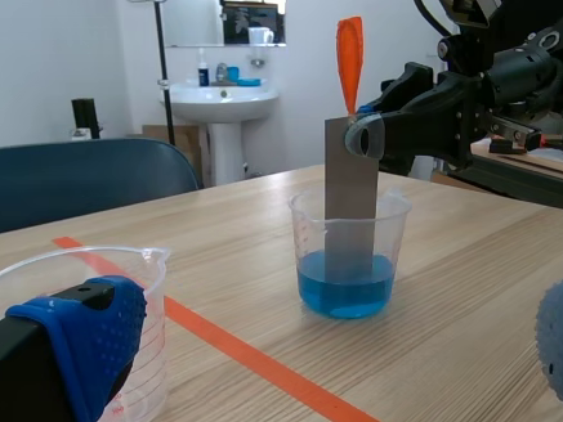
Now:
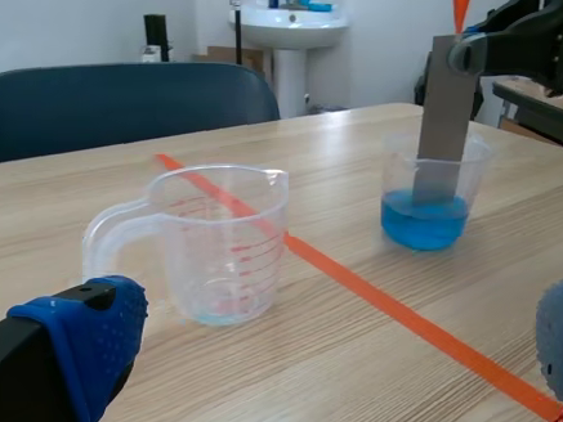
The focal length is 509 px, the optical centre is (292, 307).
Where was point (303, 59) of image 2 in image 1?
[238, 131]
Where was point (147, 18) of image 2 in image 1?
[75, 103]
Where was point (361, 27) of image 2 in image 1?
[291, 98]
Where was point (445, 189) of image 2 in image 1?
[362, 250]
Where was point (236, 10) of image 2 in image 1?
[165, 90]
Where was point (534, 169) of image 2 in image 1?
[463, 218]
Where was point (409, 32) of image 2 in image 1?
[337, 99]
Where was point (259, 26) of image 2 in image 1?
[190, 103]
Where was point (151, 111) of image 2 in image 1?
[57, 191]
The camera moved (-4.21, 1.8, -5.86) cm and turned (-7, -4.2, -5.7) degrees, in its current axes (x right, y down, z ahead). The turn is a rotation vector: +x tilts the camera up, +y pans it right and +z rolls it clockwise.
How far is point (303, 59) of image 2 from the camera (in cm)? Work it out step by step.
In image 1: (238, 131)
Lens distortion: small
With the camera's turn undone = (238, 131) rotated by (7, 4.2, 5.7) degrees = (295, 56)
Shift in x = 295 - 303 = -8 px, too small to triangulate
Depth ≈ 252.8 cm
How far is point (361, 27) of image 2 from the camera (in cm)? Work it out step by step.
In image 1: (291, 98)
Lens distortion: small
With the camera's turn undone = (291, 98) rotated by (7, 4.2, 5.7) degrees = (355, 23)
Shift in x = 355 - 361 = -6 px, too small to triangulate
Depth ≈ 250.1 cm
